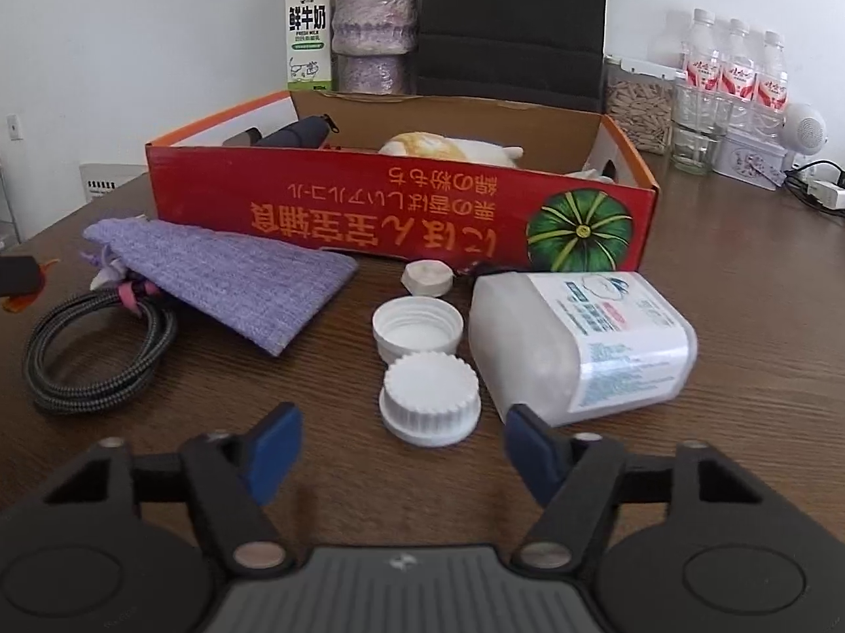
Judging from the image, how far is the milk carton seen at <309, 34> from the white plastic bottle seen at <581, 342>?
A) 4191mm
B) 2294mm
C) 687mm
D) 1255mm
C)
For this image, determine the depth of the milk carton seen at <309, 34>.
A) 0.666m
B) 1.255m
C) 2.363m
A)
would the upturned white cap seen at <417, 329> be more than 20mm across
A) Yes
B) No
A)
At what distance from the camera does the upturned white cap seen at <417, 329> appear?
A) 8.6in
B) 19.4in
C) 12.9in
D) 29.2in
A)
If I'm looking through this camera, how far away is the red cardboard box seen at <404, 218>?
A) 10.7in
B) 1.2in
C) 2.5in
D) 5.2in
A)
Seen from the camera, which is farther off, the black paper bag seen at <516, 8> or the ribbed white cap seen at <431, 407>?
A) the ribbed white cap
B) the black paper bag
B)
